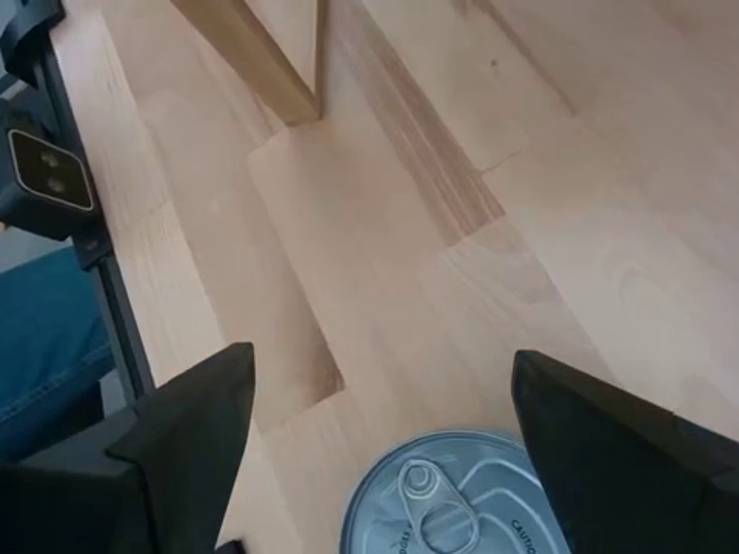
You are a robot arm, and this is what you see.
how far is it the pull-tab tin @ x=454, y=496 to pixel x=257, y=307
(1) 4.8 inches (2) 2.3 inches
1
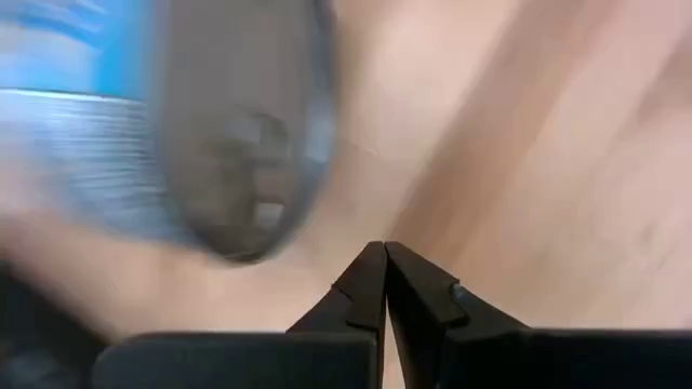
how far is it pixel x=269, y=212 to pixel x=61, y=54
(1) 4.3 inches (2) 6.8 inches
1
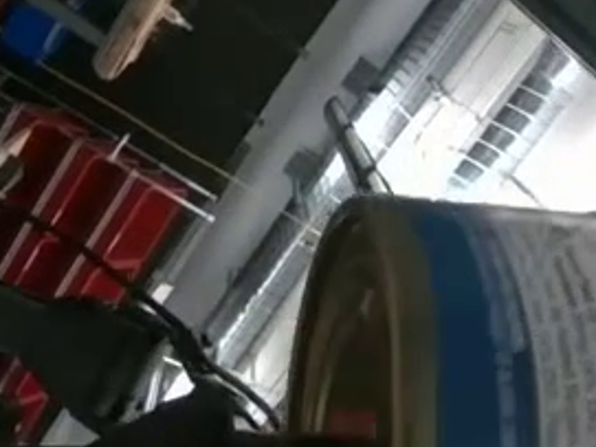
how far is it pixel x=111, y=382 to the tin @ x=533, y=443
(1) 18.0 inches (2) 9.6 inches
1
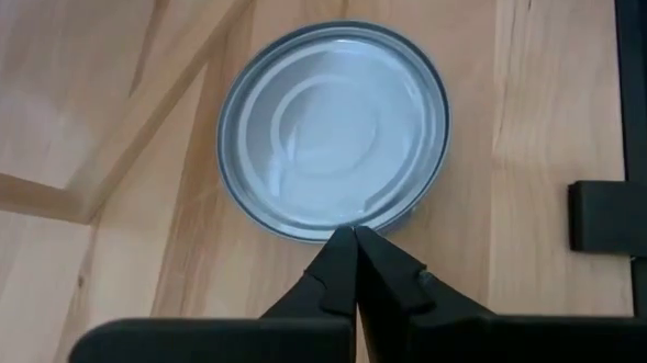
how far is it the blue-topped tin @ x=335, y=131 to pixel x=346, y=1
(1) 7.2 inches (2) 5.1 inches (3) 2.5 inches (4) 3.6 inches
4
